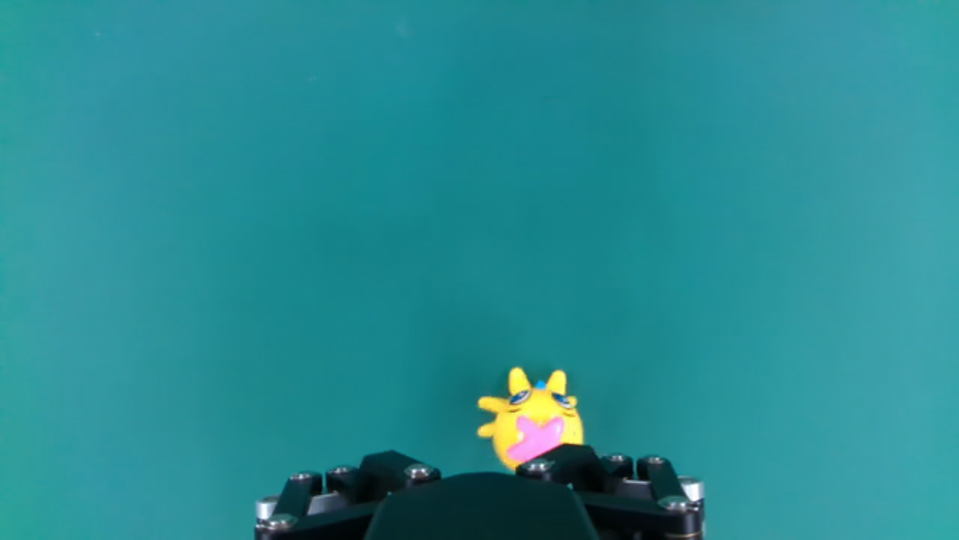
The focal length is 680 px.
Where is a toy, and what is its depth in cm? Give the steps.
Location: (537, 425)
Opposite edges: (478, 432), (571, 396)
Apparent size = sqrt((571 - 478)^2 + (432 - 396)^2) = 100 px
Actual size ≈ 5.7 cm
Depth = focal length * actual size / apparent size = 680 * 5.7 / 100 = 38.8 cm
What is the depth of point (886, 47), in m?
0.399
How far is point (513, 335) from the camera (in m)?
0.389
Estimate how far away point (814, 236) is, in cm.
39.7
